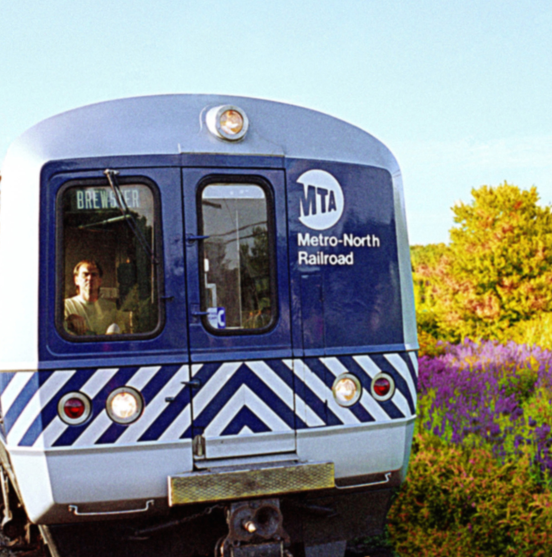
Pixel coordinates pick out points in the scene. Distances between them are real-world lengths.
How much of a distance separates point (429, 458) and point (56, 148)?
4.58m

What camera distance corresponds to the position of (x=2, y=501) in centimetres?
815

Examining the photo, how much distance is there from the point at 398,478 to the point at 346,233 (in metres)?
1.68

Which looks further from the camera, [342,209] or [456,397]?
[456,397]

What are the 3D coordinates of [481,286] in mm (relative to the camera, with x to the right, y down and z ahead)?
(4949, 233, 20408)

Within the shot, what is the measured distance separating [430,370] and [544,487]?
5.92 meters

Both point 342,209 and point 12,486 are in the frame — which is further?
point 12,486

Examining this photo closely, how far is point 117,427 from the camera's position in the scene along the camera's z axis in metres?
4.85

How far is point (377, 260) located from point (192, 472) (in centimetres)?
183

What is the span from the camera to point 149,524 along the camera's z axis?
502 centimetres

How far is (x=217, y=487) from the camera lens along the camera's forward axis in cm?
487

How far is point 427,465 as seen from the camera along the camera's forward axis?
7.69 metres

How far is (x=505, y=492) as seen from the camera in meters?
6.92

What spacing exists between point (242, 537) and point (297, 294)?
152 cm

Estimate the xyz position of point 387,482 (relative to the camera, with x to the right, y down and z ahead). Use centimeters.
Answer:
(75, 137, 557)

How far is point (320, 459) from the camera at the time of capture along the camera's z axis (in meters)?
5.28

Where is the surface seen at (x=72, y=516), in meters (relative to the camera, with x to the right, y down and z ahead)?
(-1.16, 1.37, 4.82)

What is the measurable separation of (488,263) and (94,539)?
1643cm

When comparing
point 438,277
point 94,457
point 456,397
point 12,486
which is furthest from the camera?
point 438,277

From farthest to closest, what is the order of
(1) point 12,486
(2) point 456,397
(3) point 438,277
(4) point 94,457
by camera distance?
1. (3) point 438,277
2. (2) point 456,397
3. (1) point 12,486
4. (4) point 94,457

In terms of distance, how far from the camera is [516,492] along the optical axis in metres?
6.88

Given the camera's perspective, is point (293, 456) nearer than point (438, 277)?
Yes

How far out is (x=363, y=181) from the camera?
18.6 ft
